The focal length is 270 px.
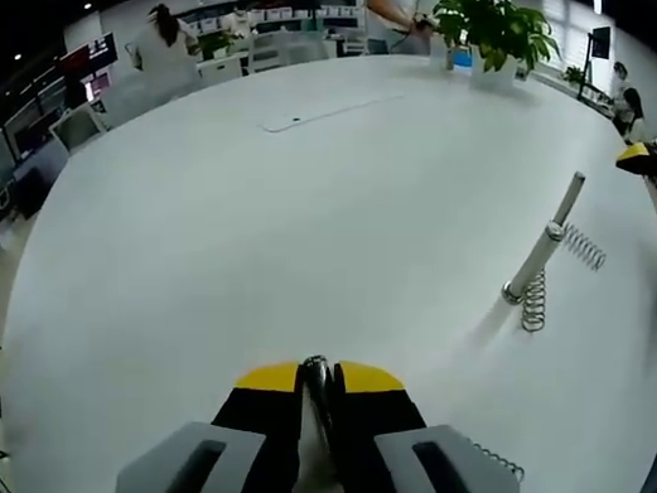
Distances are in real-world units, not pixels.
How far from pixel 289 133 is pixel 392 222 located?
8.43 inches

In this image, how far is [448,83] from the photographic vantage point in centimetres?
56.4

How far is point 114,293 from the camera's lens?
0.527ft

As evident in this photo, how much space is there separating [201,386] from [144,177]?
300mm

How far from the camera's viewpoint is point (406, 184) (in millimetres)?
231

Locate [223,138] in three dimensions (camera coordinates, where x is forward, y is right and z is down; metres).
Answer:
(0.342, -0.151, -0.156)

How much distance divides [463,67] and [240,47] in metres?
2.73

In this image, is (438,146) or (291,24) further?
(291,24)

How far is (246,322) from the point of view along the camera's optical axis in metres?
0.15

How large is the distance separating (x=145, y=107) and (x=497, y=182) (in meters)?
1.15

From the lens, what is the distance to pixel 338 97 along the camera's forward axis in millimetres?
443

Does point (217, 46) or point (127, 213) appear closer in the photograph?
point (127, 213)

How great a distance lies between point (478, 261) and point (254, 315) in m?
0.15

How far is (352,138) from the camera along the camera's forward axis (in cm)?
30.5

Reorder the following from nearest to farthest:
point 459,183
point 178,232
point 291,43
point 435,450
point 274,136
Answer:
point 435,450, point 178,232, point 459,183, point 274,136, point 291,43

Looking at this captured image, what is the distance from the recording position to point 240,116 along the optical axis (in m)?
0.41

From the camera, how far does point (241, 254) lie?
18.3 cm

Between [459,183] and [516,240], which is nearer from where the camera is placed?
[516,240]

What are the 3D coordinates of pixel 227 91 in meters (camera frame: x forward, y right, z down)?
(0.606, -0.276, -0.424)

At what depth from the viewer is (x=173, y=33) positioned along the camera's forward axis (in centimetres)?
128.4

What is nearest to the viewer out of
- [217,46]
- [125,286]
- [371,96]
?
[125,286]

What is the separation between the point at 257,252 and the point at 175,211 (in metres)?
0.11

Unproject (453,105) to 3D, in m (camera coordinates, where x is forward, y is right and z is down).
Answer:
(0.414, 0.237, -0.265)
